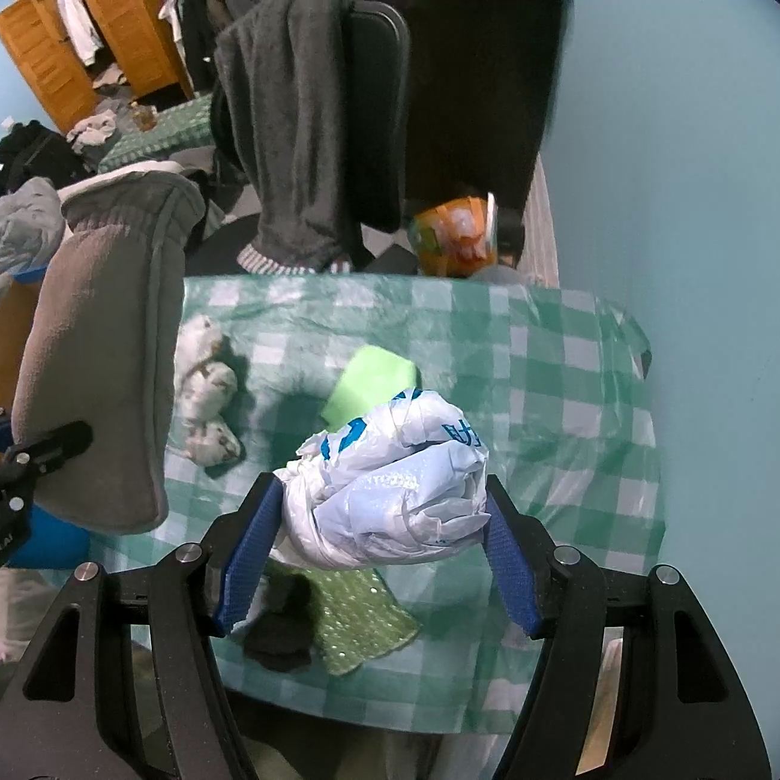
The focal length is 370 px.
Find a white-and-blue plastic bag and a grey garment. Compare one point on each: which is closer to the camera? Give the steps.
White-and-blue plastic bag: pixel (393, 488), depth: about 9.5 cm
Grey garment: pixel (306, 85), depth: about 38.5 cm
Compare the depths: 9.5 < 38.5
Closer: white-and-blue plastic bag
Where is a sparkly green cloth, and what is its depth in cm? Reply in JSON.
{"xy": [360, 621], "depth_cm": 22.2}
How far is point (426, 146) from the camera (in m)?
0.874
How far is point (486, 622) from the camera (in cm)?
22.0
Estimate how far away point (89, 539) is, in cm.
27.4
